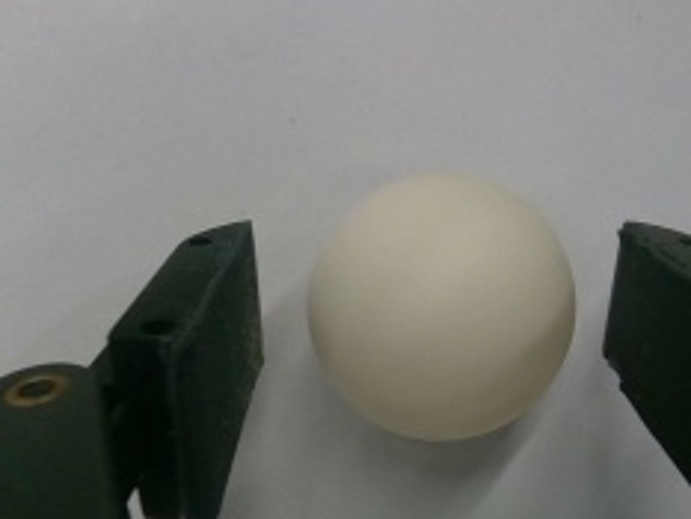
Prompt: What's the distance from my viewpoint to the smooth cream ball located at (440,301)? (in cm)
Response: Close to 8.1 centimetres.

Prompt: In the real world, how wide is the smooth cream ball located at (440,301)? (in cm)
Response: Probably around 3.6 centimetres.

